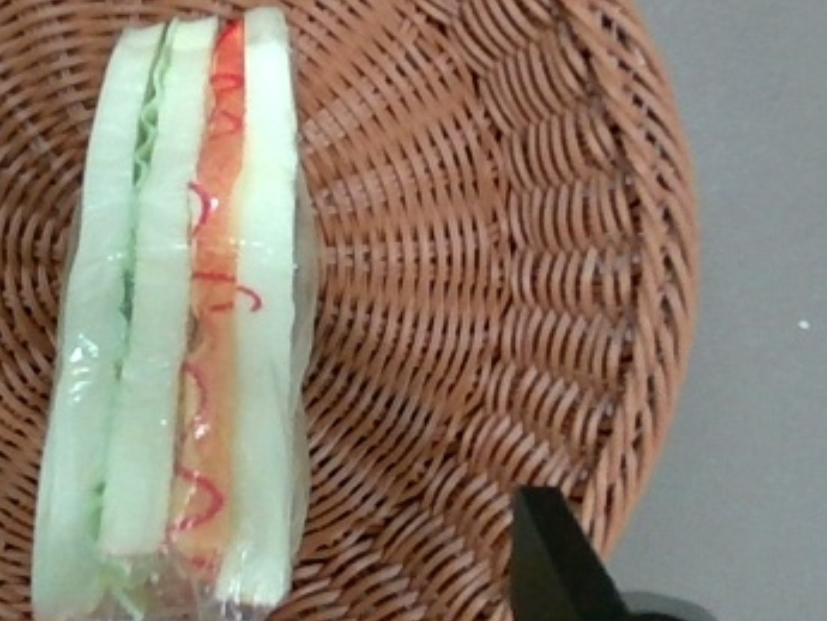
Which way should the gripper drift, left or right, to steer clear of the sandwich?
right
Which vertical edge of the frame is the closest one to the sandwich, left or right?
left
